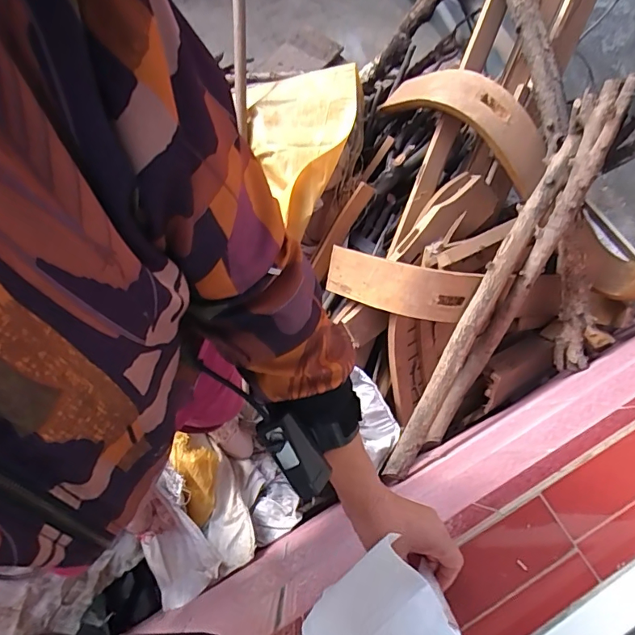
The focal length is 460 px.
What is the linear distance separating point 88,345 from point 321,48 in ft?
5.877

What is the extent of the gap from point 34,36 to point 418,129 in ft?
3.810

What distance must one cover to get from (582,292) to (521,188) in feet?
0.933

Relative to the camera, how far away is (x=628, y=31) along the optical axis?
1.277 m

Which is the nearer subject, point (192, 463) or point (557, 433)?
point (557, 433)

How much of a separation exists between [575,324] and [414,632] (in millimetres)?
922

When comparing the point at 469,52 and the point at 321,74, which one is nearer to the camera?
the point at 321,74

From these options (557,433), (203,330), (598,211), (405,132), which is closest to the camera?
(203,330)

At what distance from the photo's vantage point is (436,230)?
1.115 metres

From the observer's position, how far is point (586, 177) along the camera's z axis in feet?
2.967

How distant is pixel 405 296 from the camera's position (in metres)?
0.998

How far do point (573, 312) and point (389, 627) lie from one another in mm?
932

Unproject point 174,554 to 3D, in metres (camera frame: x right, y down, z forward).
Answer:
(-0.372, 0.615, 1.186)

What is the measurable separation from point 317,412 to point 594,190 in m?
1.653

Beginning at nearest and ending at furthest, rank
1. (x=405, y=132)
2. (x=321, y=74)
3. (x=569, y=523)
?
(x=569, y=523)
(x=321, y=74)
(x=405, y=132)

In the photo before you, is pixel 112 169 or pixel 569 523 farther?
pixel 569 523

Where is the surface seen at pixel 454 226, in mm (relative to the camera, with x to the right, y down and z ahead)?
(335, -222, 1119)

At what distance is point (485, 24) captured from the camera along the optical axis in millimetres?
1183

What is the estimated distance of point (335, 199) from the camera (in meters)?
1.186

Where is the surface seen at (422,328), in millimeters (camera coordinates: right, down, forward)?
(264, 27, 1146)

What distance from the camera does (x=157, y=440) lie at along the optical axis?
295 millimetres

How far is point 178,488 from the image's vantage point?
1.138 metres

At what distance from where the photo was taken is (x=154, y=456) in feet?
0.983
